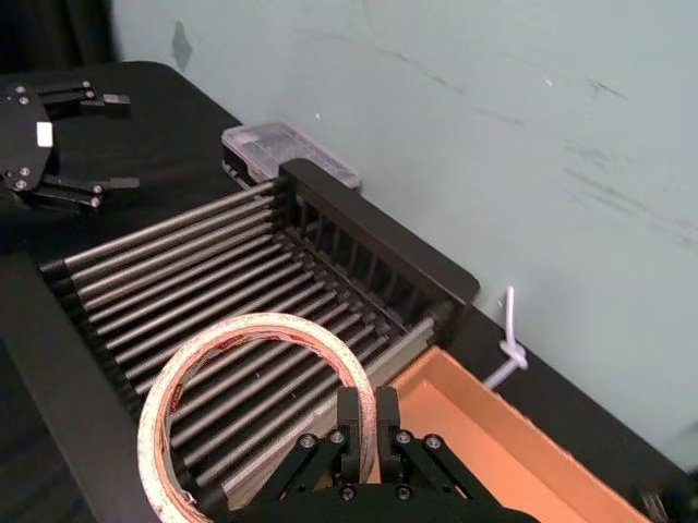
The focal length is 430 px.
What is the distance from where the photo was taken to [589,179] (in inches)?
12.08

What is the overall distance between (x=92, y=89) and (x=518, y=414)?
1.309ft

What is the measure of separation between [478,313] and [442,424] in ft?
0.422

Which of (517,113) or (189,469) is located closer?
(189,469)

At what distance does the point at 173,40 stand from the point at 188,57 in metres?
0.051

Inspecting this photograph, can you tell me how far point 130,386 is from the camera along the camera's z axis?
0.300 metres

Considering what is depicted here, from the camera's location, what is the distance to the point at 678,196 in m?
0.271

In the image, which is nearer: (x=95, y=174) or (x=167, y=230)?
(x=167, y=230)

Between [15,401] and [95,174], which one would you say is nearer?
[15,401]

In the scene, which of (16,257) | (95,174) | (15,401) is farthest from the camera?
(95,174)

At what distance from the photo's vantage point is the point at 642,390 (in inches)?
13.28

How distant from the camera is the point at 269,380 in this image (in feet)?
1.051

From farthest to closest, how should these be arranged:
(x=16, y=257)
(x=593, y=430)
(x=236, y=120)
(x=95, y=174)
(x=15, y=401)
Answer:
(x=236, y=120) → (x=95, y=174) → (x=593, y=430) → (x=15, y=401) → (x=16, y=257)

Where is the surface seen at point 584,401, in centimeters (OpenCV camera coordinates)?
(19.6, 11.3, 36.0)

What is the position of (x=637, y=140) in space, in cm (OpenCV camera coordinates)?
(18.5, -8.3, 27.6)

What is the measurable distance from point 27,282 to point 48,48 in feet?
2.538

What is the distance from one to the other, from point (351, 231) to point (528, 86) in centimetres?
17.2

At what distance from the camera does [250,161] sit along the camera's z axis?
1.553 ft

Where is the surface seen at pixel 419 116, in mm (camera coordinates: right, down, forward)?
(63, -141, 397)

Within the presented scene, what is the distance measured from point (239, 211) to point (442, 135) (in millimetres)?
195

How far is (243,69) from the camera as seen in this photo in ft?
1.923

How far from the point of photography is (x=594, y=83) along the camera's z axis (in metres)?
0.282

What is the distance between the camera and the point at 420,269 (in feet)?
1.050
